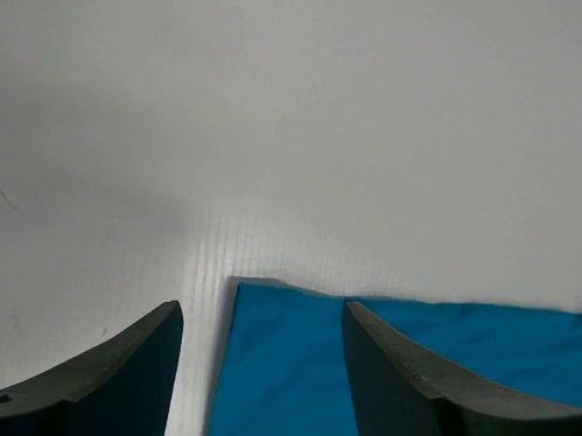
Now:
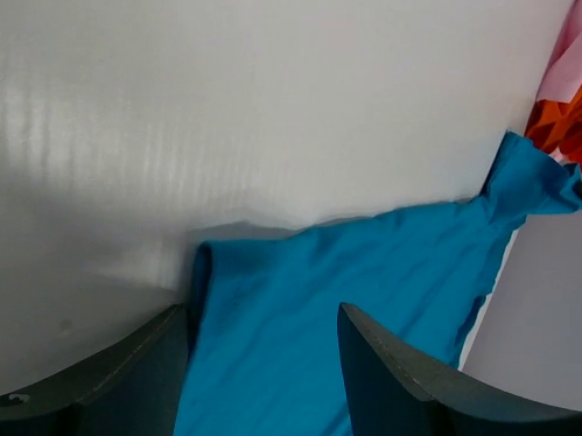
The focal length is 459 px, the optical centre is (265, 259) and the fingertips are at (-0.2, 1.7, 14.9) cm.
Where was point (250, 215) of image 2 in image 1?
[281, 275]
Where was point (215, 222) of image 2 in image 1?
[248, 273]
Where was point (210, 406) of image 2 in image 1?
[255, 420]
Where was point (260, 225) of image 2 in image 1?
[292, 284]
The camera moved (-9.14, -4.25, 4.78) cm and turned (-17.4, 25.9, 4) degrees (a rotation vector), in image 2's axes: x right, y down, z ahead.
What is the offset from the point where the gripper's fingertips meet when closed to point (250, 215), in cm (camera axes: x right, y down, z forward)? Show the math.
Match in image 1: (281, 275)
Lens distortion: small
With the camera's turn undone = (281, 275) rotated by (17.4, -25.9, -4) degrees = (52, 131)
Disparity in x = 52 − 250 = -198 px
Pixels from centre = 52 − 265 = -213 px
Depth = (focal length × move right − pixels from centre × move ahead) ÷ disparity = (459 × (-9.14) − (-213) × 4.78) ÷ (-198) = (-4195.26 − (-1018.14)) ÷ (-198) = -3177.12 ÷ (-198) = 16.0 cm
Right of the camera = (x − centre x) × depth ÷ focal length = (250 − 265) × 16.0 ÷ 459 = -0.5 cm
Down from the camera = (y − centre y) × depth ÷ focal length = (215 − 259) × 16.0 ÷ 459 = -1.5 cm
Offset = (right, down, depth) − fingertips = (-0.5, -1.5, 16.0) − (-0.2, 1.7, 14.9) = (-0.3, -3.2, 1.1) cm
Between the fingers? no
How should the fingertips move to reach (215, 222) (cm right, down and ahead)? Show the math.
Match in image 1: (248, 273)
Lens distortion: small
With the camera's turn undone = (248, 273) rotated by (17.4, -25.9, -4) degrees = (9, 130)
Disparity in x = 9 − 215 = -206 px
Pixels from centre = 9 − 265 = -256 px
Depth = (focal length × move right − pixels from centre × move ahead) ÷ disparity = (459 × (-9.14) − (-256) × 4.78) ÷ (-206) = (-4195.26 − (-1223.68)) ÷ (-206) = -2971.58 ÷ (-206) = 14.4 cm
Right of the camera = (x − centre x) × depth ÷ focal length = (215 − 265) × 14.4 ÷ 459 = -1.6 cm
Down from the camera = (y − centre y) × depth ÷ focal length = (222 − 259) × 14.4 ÷ 459 = -1.2 cm
Offset = (right, down, depth) − fingertips = (-1.6, -1.2, 14.4) − (-0.2, 1.7, 14.9) = (-1.4, -2.9, -0.5) cm
Between the fingers? no
